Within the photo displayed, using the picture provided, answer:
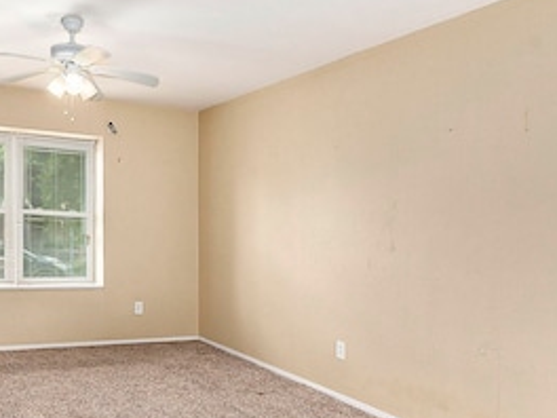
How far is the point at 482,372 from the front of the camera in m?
3.12

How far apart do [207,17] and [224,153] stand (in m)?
2.11

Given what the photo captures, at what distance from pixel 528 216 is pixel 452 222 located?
1.35 ft

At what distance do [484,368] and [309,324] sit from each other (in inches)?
54.7

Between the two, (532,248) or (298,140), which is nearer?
(532,248)

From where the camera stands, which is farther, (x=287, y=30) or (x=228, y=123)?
(x=228, y=123)

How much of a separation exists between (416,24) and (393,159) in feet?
2.62

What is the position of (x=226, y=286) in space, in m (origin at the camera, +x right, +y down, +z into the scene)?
(-0.54, 0.74, 5.11)

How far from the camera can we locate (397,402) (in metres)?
3.54

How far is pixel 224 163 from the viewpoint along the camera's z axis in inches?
203

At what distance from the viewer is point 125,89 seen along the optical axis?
4.60 metres

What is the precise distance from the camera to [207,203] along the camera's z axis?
5383 mm

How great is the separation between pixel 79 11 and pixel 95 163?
7.61ft

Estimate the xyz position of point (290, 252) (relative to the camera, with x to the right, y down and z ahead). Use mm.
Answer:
(36, 351, 4416)

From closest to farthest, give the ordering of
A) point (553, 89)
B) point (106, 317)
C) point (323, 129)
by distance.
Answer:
point (553, 89) < point (323, 129) < point (106, 317)

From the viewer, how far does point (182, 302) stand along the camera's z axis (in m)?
5.42

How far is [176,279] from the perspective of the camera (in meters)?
5.39

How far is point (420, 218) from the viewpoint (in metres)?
3.47

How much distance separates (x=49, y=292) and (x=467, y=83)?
372 cm

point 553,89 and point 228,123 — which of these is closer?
point 553,89

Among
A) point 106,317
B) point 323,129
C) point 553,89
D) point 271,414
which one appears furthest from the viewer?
point 106,317

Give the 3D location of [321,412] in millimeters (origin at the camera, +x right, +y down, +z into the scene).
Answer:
(232, 1325, 3596)
